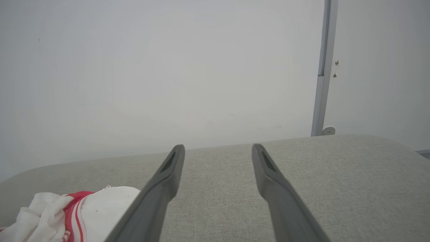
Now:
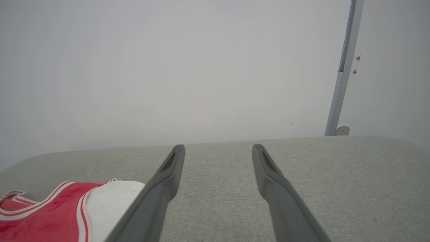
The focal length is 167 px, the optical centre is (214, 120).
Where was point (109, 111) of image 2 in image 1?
[102, 122]
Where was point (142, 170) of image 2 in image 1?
[135, 177]
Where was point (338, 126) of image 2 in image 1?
[324, 127]
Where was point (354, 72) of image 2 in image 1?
[334, 75]
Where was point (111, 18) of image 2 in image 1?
[103, 34]
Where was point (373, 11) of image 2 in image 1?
[346, 20]
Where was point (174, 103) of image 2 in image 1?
[165, 111]
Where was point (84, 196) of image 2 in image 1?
[78, 203]
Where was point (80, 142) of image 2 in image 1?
[74, 154]
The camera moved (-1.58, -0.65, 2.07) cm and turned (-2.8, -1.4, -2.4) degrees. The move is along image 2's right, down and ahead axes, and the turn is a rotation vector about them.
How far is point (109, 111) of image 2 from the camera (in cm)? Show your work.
Same point in image 1: (102, 122)
Lens distortion: small
Corrected for the turn = (102, 122) rotated by (2.8, 1.4, 2.4) degrees = (108, 109)
Disparity in y = 109 - 111 = -2 px, too small to triangulate
Depth by eye: about 53.4 cm
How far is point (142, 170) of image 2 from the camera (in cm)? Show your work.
Same point in image 1: (135, 177)
Lens distortion: small
Corrected for the turn = (135, 177) rotated by (2.8, 1.4, 2.4) degrees = (139, 164)
Disparity in y = 164 - 170 = -6 px, too small to triangulate
Depth by eye: about 33.4 cm
